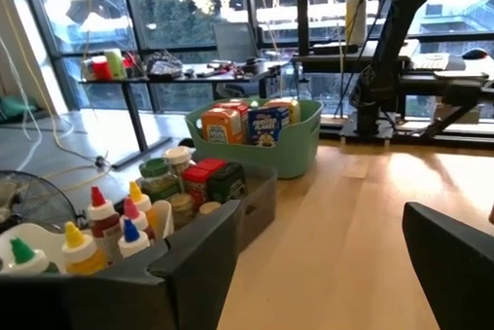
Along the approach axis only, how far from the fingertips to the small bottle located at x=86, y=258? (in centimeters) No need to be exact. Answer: 17 cm
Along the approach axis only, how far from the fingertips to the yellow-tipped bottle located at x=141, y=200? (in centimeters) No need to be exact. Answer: 26 cm
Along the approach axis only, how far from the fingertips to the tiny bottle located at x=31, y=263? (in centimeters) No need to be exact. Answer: 15 cm
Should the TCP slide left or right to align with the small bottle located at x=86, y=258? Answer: left
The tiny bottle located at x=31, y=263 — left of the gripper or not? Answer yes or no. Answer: yes
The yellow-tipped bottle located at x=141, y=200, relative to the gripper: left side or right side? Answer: left
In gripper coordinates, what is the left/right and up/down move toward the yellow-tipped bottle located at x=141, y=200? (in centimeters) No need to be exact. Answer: 20 cm to the left, 13 cm down
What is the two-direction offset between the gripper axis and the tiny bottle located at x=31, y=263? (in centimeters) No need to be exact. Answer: 26 cm to the left, 14 cm down
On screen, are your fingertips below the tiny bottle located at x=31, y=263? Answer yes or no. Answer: no
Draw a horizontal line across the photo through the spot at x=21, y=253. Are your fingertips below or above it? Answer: above
